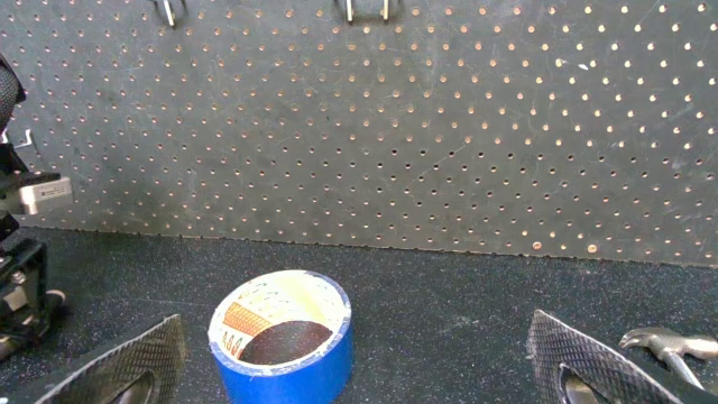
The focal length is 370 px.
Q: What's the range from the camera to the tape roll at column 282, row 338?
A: 28.3 cm.
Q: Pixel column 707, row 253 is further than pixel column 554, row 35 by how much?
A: 6.0 cm.
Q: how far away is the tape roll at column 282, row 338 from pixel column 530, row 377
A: 18.0 cm.
